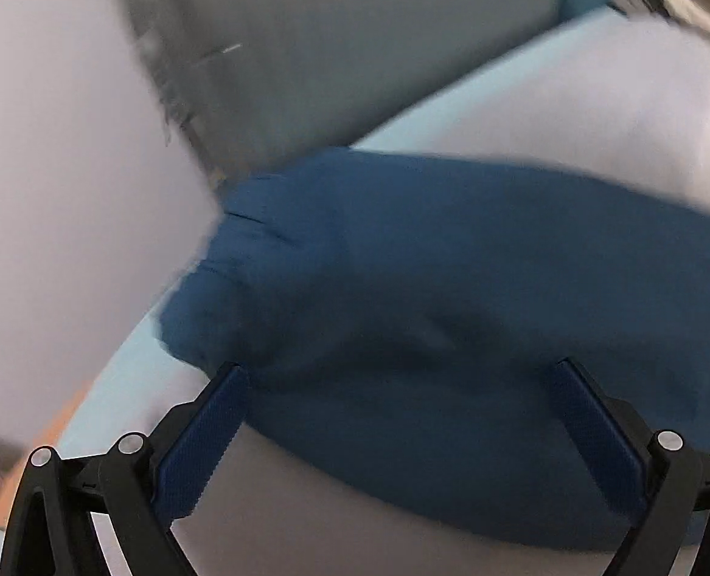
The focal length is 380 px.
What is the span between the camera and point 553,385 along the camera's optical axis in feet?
0.363

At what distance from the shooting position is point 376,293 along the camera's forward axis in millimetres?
125

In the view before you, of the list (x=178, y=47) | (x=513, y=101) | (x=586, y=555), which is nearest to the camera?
(x=586, y=555)

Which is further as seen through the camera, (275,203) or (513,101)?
(513,101)

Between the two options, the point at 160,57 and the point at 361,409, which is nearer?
the point at 361,409

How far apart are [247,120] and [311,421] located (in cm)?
20.5

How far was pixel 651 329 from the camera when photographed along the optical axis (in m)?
0.108

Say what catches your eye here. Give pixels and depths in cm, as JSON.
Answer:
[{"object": "grey suitcase", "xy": [312, 17], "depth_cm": 20.0}, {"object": "jacket", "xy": [463, 290], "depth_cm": 12.3}]

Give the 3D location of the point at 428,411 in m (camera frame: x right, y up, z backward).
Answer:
(0.025, -0.043, -0.123)

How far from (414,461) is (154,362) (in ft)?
0.458

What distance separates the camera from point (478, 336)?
0.395 ft

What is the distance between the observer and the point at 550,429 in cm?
11.0

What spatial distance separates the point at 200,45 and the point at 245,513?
0.823 feet

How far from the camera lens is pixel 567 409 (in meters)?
0.097

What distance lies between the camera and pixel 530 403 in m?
0.115

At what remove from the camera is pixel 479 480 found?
111 millimetres

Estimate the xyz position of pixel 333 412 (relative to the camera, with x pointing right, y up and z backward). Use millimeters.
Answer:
(-8, -45, -128)

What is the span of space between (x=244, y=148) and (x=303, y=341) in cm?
18.5
